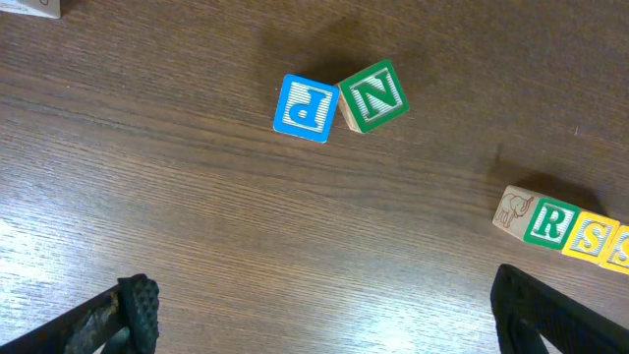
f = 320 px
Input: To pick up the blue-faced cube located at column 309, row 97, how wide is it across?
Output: 2.9 centimeters.
